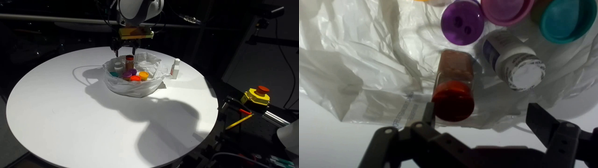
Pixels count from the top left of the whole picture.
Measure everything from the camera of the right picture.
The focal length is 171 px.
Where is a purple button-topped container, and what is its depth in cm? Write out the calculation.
Position in the image: (462, 23)
Opposite edges: (441, 23), (484, 23)
Apparent size = 484 − 441 = 43 px
Real size ≈ 4.5 cm
Distance = focal length × real size / apparent size = 171 × 4.5 / 43 = 17.9 cm
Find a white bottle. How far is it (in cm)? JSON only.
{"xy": [516, 63], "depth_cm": 16.8}
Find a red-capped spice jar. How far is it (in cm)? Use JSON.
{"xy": [454, 79], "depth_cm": 17.8}
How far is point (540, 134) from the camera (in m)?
0.136
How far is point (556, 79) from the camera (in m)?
0.185
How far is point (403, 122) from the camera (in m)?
0.178
